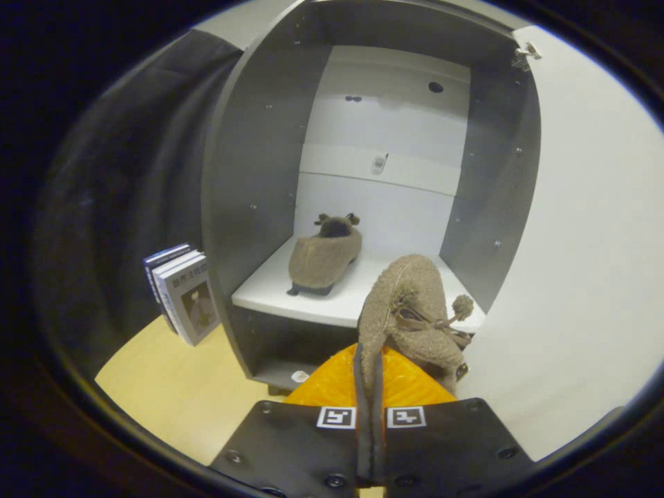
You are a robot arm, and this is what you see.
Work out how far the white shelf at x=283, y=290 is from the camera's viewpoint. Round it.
29cm
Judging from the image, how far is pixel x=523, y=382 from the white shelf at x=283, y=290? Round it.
31cm
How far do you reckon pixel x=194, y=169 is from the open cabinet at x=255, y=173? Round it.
65cm
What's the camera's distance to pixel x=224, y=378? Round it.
41cm
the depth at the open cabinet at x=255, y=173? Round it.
28cm
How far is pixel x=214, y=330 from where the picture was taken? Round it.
57cm
